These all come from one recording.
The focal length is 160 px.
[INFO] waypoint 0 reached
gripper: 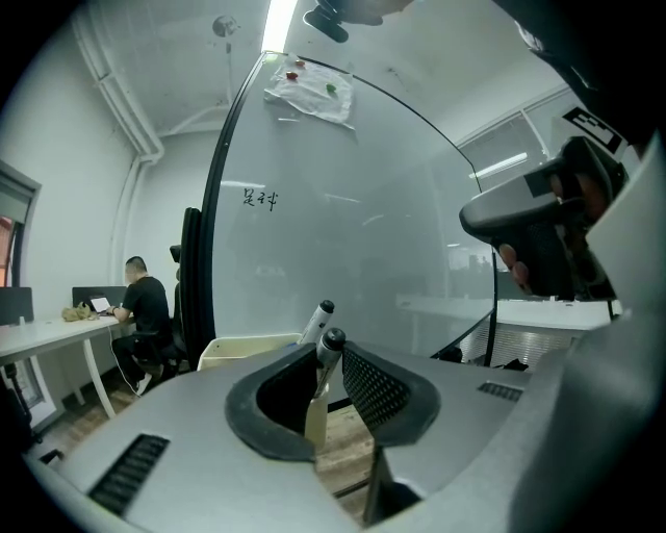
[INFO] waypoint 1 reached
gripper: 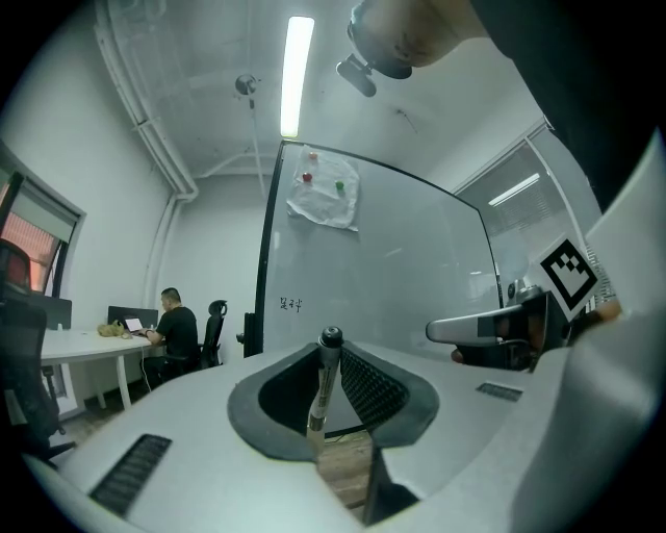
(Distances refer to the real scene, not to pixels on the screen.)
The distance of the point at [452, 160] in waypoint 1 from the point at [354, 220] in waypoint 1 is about 225 cm.
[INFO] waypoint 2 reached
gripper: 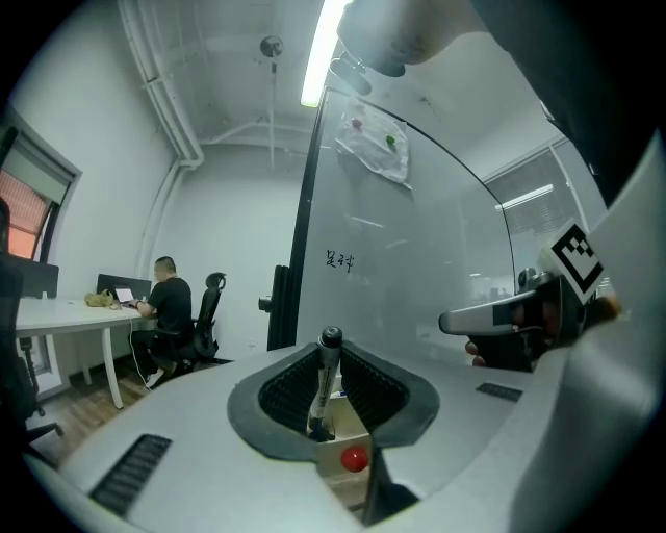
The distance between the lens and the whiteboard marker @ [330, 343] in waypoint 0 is 10 cm.
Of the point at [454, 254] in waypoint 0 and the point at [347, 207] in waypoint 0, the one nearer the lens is the point at [347, 207] in waypoint 0.
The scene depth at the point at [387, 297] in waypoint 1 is 41 cm.
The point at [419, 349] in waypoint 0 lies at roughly 32 cm from the camera.
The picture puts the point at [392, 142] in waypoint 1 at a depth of 210 cm.
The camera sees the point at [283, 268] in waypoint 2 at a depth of 21 cm.
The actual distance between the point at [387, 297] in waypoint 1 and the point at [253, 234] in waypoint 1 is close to 222 cm.
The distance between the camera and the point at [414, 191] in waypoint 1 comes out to 58 cm.
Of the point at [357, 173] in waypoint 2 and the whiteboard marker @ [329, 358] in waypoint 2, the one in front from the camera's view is the whiteboard marker @ [329, 358] in waypoint 2.
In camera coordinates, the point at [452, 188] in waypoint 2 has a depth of 42 cm.
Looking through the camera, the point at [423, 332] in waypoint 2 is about 29 cm away.
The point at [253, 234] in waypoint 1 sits 213 cm from the camera.
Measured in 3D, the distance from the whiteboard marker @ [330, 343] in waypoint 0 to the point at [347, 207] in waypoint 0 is 22 cm.
